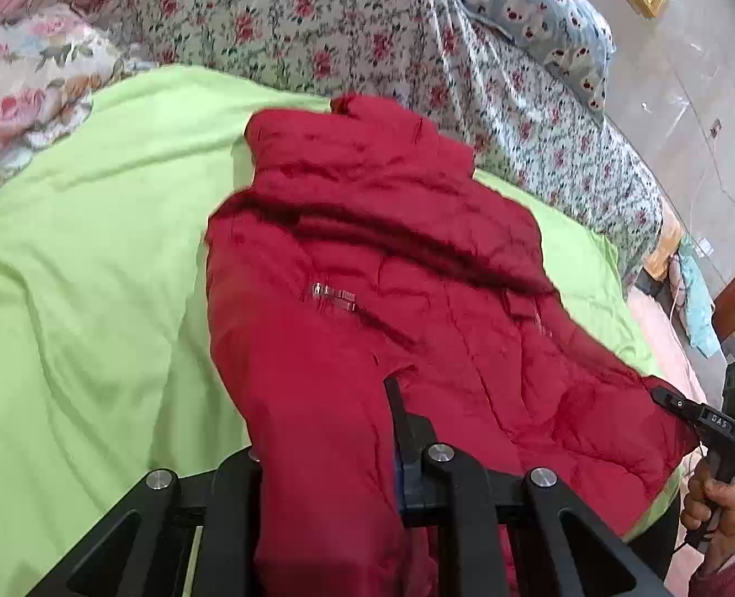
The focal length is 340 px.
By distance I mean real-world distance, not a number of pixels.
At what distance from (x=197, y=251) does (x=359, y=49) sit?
17.00 inches

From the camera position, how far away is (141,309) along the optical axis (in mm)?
214

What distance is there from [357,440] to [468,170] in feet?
1.81

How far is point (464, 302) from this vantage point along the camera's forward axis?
1.184 feet

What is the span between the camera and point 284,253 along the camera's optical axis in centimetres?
27.9

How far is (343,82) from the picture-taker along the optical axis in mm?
497

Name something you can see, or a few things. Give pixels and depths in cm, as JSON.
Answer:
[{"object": "lime green sheet", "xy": [62, 297], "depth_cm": 18.0}, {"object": "floral quilt", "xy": [311, 21], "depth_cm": 39.7}, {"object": "red puffer jacket", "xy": [394, 313], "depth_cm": 29.1}]

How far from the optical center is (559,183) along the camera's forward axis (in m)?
0.75

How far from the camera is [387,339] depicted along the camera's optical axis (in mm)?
283

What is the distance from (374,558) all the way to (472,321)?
1.028 feet

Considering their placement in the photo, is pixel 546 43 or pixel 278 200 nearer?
pixel 278 200

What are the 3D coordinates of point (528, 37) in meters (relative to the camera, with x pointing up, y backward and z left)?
(0.535, -0.491, -0.340)

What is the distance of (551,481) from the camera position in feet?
0.22

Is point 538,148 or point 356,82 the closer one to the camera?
point 356,82

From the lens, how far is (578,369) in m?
0.37

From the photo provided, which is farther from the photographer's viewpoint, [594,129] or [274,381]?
[594,129]

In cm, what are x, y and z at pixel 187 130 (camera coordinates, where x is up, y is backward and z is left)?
(21.1, -34.6, 22.2)

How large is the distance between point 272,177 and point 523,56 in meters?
0.63
